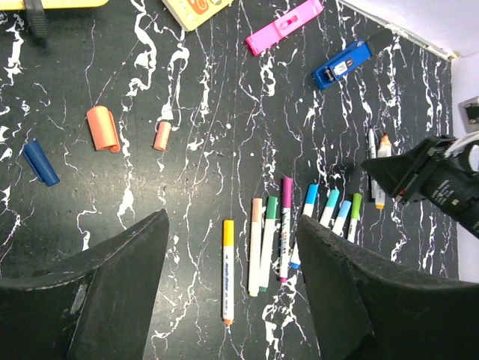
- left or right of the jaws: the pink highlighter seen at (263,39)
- Right
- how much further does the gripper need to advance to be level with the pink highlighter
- 0.327 m
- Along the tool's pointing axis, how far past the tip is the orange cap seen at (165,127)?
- 0.171 m
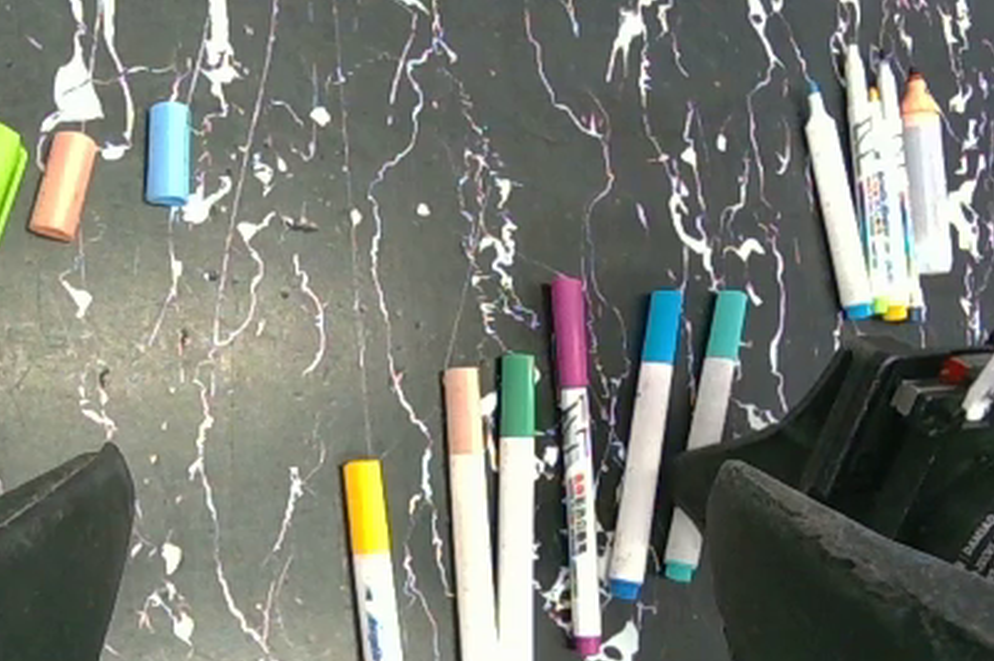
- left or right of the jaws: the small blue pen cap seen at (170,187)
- Left
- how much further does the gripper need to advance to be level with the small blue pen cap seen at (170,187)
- 0.150 m
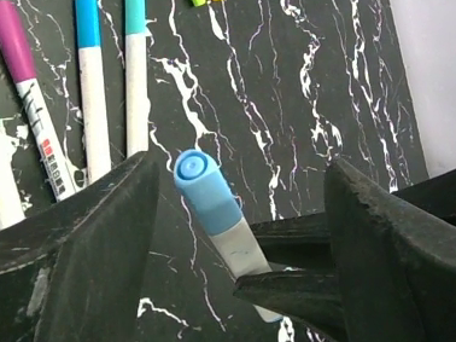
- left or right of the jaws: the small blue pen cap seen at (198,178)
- Left
